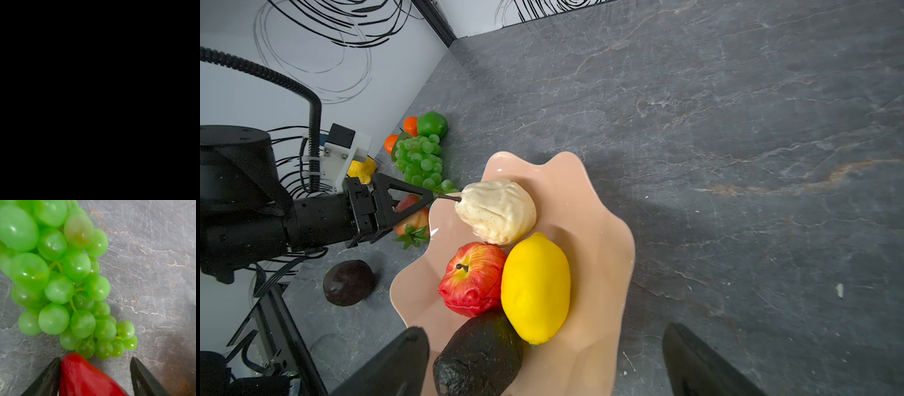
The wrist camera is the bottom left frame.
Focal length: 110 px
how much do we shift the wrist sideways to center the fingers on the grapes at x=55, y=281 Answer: Left: 23 mm.
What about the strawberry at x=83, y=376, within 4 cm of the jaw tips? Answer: Yes.
